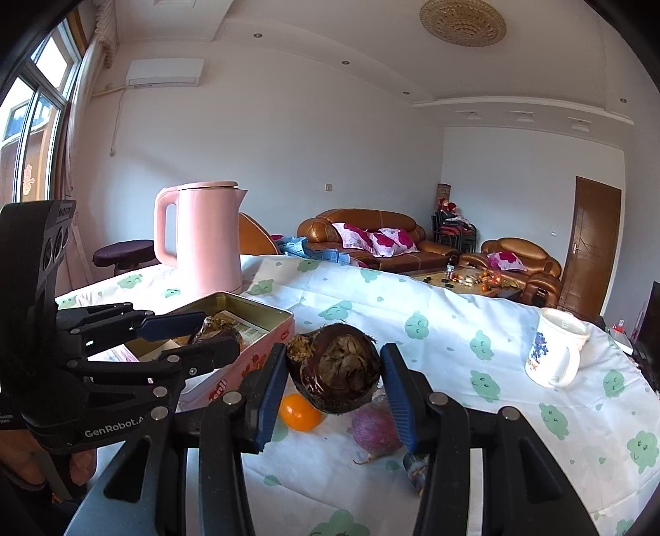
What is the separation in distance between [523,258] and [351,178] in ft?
8.81

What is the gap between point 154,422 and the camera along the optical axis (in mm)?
56

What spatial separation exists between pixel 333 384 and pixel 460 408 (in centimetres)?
5.3

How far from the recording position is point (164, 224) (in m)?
0.43

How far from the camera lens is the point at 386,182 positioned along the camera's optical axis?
3507 millimetres

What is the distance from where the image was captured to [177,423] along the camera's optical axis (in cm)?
6.3

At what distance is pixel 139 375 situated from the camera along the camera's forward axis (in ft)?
0.29

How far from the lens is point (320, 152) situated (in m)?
2.78

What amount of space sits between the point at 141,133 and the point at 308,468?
9.131ft

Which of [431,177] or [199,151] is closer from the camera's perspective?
[199,151]

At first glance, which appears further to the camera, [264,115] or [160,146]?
[264,115]

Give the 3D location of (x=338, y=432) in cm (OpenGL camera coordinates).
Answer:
(0.4, -13.9, -20.8)

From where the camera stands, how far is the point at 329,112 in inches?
104.64

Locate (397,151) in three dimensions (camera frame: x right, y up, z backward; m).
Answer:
(0.997, 2.070, -3.468)

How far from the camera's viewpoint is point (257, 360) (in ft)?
0.87

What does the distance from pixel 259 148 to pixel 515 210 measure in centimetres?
384.1

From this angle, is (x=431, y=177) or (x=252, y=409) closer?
(x=252, y=409)
